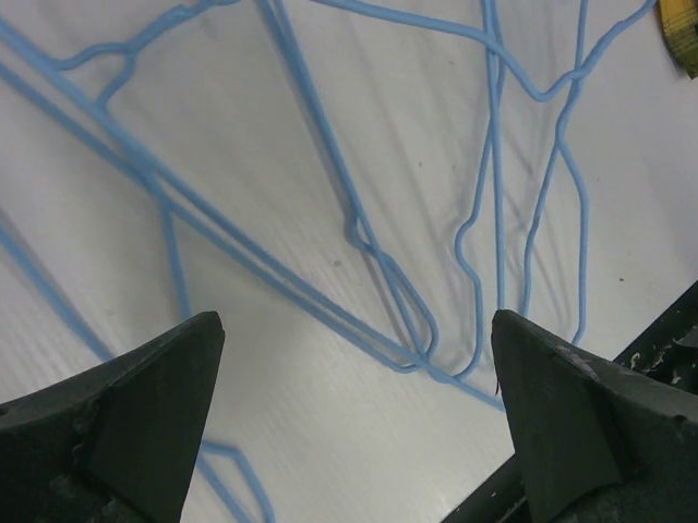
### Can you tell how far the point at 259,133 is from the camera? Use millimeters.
Approximately 218 millimeters.

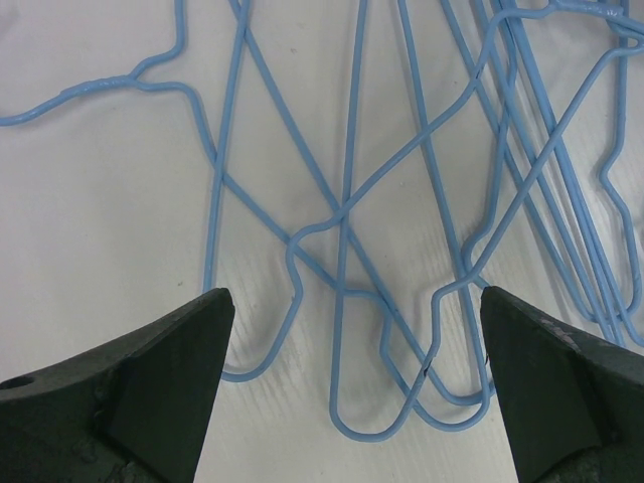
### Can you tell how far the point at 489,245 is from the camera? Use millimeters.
Approximately 210 millimeters.

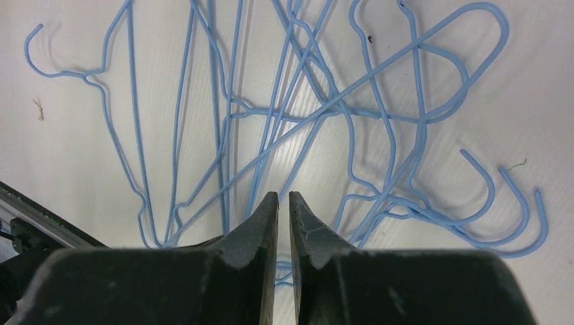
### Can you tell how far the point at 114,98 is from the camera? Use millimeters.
Approximately 339 millimeters.

